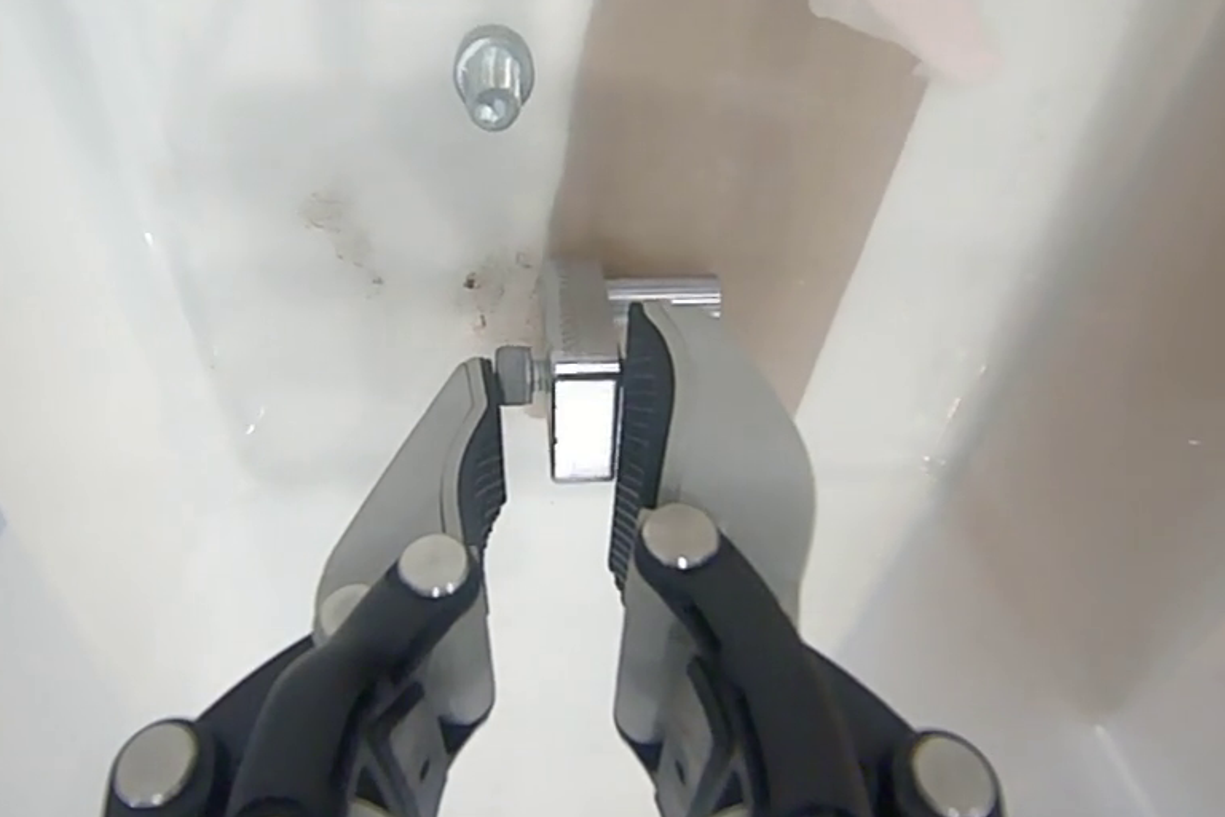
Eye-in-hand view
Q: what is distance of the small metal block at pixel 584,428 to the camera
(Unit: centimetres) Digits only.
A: 13
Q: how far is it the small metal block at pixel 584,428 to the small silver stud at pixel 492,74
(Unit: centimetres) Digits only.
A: 6
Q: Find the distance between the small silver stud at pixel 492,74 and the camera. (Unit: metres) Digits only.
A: 0.13
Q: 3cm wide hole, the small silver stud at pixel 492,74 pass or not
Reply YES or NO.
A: YES.
